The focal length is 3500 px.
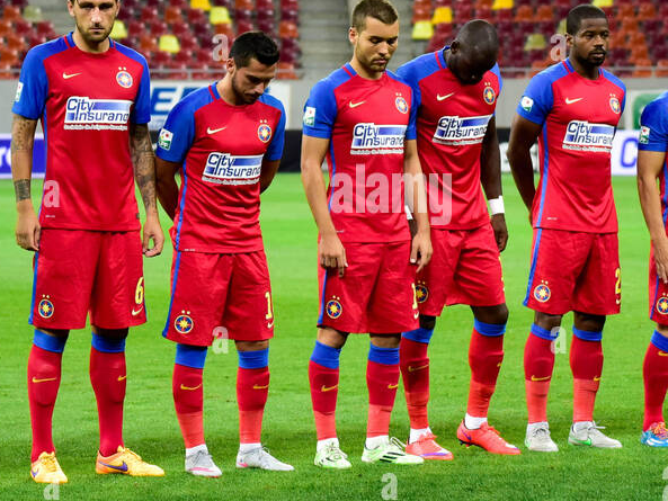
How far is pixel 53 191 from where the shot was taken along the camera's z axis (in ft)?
50.4

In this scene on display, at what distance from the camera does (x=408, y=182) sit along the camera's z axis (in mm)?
16527

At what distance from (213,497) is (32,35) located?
51391 mm

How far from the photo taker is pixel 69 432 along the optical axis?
18.0 m

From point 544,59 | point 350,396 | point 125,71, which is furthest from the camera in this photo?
point 544,59

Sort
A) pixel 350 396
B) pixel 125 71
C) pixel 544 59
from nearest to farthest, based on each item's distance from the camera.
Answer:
pixel 125 71 < pixel 350 396 < pixel 544 59

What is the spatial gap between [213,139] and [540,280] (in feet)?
7.01

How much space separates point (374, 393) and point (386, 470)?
0.69m

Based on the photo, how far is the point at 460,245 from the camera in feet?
55.7

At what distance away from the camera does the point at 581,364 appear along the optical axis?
17.3 meters

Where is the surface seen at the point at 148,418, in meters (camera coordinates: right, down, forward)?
(-1.01, 0.91, 18.97)

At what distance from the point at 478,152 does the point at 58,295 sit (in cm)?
270

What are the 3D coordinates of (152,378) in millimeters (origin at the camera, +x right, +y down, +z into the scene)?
(-1121, 794, 21678)

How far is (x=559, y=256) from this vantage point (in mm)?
17125

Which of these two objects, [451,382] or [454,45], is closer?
[454,45]

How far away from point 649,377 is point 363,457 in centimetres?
182

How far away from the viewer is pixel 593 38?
16918mm

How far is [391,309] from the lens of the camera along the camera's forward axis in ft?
53.7

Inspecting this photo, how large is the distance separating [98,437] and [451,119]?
2523 mm

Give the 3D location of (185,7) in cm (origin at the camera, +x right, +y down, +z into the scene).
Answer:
(-290, -475, 6836)

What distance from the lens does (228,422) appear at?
61.0 feet

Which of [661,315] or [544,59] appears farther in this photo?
[544,59]

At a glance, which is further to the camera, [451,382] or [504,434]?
[451,382]
